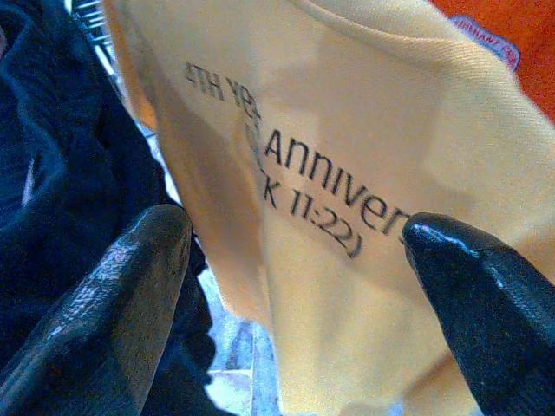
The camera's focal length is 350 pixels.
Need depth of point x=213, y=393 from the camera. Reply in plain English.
Roughly 79.0 cm from the viewpoint.

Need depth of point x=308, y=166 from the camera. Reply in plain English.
Roughly 21.7 cm from the viewpoint.

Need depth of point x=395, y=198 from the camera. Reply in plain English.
Roughly 18.2 cm from the viewpoint.

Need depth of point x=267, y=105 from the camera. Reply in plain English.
Roughly 20.8 cm from the viewpoint.

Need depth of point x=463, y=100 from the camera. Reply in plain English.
Roughly 12.6 cm from the viewpoint.

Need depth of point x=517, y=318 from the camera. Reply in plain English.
Roughly 6.2 cm from the viewpoint.

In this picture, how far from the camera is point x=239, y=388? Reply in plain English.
78.9 cm or so.

